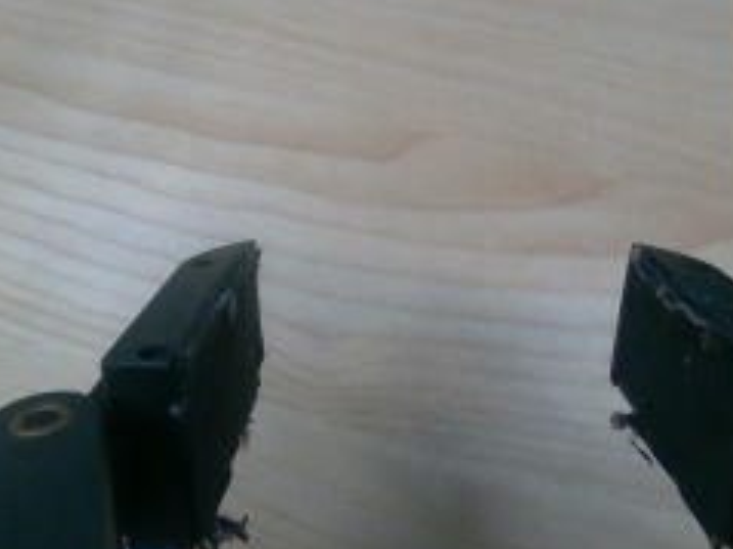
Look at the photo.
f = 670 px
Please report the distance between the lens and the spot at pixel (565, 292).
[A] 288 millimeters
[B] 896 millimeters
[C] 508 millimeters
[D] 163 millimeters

D

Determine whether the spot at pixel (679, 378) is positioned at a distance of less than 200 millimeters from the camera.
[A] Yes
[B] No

A

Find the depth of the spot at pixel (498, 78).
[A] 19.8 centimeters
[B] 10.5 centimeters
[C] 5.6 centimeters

A

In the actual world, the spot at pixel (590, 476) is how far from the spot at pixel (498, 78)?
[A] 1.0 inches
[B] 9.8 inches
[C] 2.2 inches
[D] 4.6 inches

D

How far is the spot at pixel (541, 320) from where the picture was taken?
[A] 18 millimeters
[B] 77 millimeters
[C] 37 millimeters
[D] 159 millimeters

D

